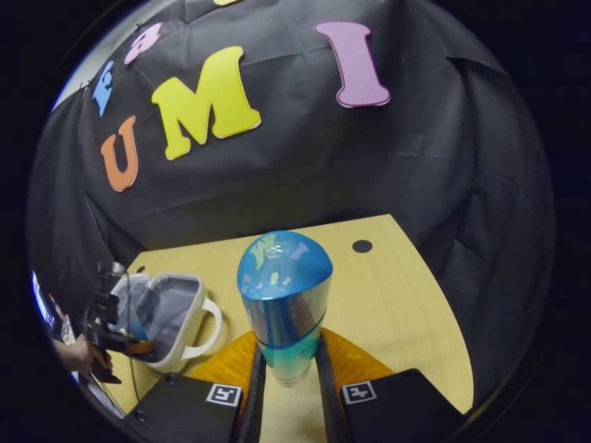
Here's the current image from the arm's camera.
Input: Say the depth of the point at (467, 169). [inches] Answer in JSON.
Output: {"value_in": 24.7}
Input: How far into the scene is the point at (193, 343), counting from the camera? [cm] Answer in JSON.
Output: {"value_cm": 40.3}
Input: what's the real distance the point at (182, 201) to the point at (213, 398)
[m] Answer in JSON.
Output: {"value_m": 0.770}
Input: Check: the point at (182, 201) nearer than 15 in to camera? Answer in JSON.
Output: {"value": false}
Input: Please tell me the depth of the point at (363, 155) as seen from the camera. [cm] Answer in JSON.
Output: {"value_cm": 62.7}
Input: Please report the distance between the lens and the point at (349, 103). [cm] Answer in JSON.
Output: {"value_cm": 54.2}
